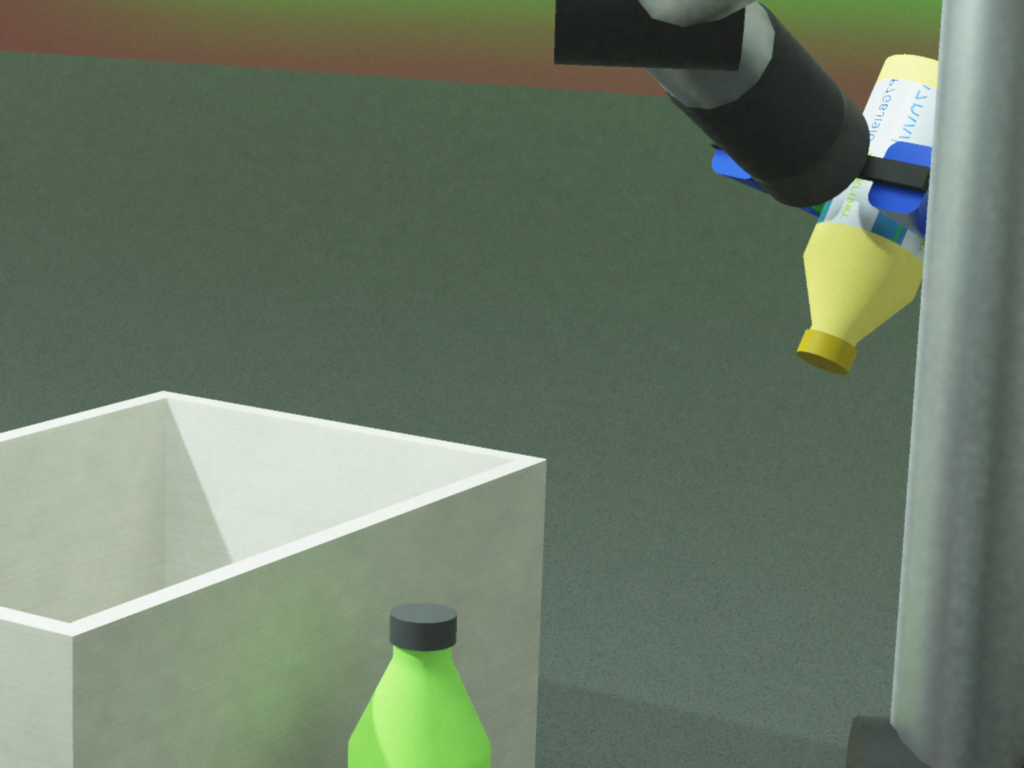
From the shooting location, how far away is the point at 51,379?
8.211 ft

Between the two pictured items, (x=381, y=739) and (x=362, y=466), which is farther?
(x=362, y=466)

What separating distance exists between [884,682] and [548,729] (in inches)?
9.96

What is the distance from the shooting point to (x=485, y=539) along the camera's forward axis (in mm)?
1288

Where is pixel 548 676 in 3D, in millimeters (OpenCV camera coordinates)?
(24, 194, 1662)

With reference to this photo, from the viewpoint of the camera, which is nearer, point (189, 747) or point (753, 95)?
point (189, 747)

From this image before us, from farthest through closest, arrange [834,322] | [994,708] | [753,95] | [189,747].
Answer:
[834,322] > [753,95] > [189,747] > [994,708]

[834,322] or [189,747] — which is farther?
[834,322]

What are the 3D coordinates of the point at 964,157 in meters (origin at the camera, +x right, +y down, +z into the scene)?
(0.168, -0.084, 0.931)

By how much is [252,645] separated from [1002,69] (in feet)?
1.41

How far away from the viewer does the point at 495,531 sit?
1296 millimetres

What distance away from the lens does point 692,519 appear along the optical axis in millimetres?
2065

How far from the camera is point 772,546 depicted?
6.538ft

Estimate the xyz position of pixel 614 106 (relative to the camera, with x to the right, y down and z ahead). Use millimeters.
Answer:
(219, -592, 5337)

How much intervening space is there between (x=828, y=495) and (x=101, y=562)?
0.90 m

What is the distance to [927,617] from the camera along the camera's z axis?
0.97 metres

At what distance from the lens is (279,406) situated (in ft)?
7.94

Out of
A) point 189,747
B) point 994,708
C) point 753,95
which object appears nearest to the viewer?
point 994,708

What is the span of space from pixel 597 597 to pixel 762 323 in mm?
1142

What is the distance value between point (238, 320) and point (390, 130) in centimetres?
195.4

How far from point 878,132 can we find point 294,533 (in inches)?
15.52

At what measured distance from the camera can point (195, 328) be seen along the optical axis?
2786 mm

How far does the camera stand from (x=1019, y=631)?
38.04 inches
